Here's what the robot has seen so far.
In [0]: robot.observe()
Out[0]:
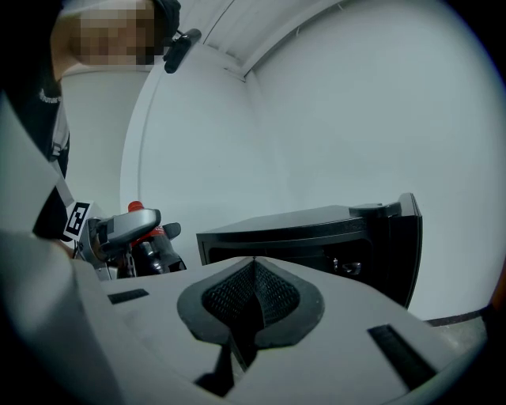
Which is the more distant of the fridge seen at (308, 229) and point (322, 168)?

point (322, 168)

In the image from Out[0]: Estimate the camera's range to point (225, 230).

around 0.268 metres

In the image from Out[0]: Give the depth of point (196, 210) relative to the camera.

around 0.625 metres

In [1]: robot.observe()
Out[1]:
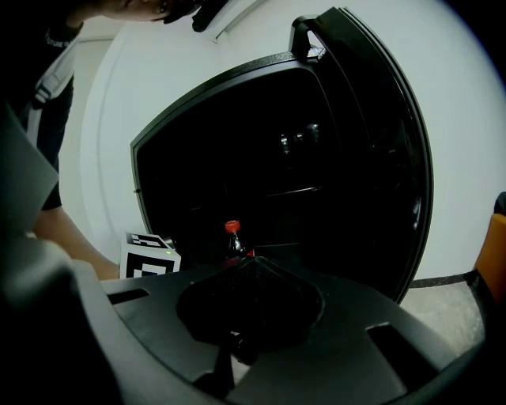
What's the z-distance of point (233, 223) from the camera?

around 0.225 metres

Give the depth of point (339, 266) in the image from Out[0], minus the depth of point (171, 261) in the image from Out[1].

0.082 metres

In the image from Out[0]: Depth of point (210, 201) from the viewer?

around 0.686 metres

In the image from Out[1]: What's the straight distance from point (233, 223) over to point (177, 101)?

around 0.223 metres

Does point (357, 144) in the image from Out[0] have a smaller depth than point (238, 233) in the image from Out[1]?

nope

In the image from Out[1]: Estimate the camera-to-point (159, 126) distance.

around 0.143 metres

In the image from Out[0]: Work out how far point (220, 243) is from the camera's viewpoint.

around 0.242 metres

